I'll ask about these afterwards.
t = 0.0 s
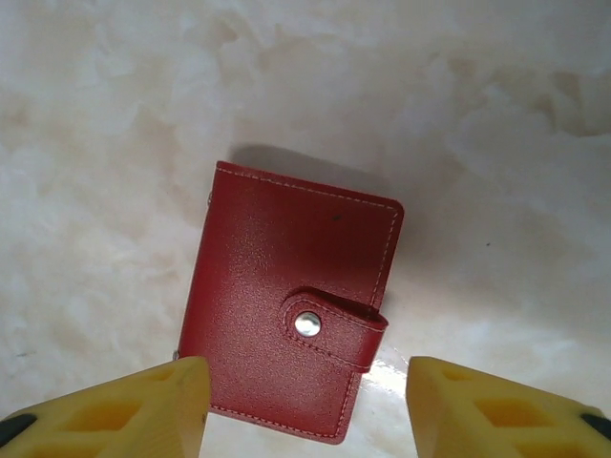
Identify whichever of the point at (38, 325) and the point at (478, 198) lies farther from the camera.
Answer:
the point at (38, 325)
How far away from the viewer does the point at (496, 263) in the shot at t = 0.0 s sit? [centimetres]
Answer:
about 14.5 centimeters
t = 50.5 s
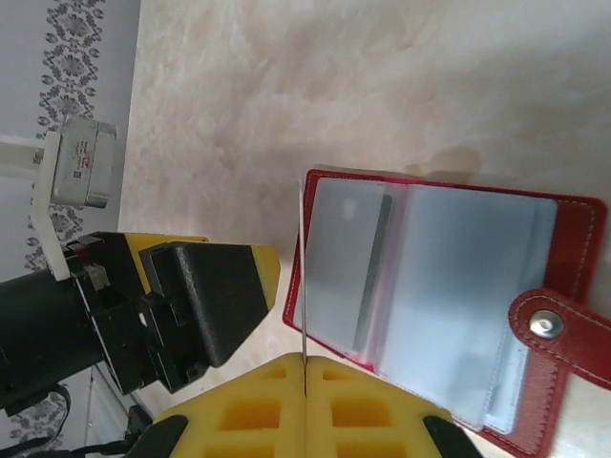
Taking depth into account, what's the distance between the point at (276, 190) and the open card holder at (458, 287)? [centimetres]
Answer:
about 15.6 centimeters
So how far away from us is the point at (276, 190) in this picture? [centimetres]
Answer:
about 27.9 centimeters
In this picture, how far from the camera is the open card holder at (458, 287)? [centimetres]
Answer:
about 16.3 centimeters
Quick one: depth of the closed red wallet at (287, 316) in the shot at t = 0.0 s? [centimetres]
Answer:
about 14.5 centimeters
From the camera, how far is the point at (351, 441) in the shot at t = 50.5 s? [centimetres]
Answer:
about 5.8 centimeters
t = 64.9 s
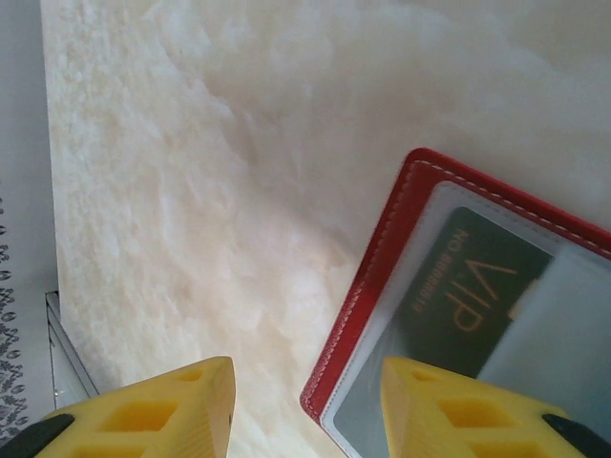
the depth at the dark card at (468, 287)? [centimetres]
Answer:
about 9.1 centimeters
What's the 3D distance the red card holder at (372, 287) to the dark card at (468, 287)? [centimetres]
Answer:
about 3.0 centimeters
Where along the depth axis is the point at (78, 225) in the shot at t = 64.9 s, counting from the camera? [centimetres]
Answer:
about 33.8 centimeters
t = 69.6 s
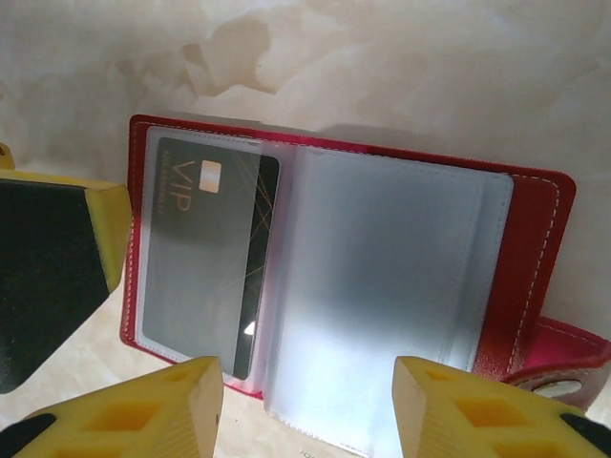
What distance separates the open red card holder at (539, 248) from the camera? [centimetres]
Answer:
about 10.3 centimeters
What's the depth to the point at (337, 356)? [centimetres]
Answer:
about 12.3 centimeters
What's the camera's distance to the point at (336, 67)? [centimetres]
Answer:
about 12.4 centimeters
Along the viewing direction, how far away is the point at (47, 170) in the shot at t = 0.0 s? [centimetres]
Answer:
about 18.1 centimeters
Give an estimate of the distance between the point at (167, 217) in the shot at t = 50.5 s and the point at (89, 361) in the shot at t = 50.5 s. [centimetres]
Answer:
about 26.4 centimeters
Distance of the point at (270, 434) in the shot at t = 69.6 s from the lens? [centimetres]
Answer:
about 15.7 centimeters
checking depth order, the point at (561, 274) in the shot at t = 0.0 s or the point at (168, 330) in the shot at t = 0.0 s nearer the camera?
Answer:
the point at (561, 274) in the shot at t = 0.0 s
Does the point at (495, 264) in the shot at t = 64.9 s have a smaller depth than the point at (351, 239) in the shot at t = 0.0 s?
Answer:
yes
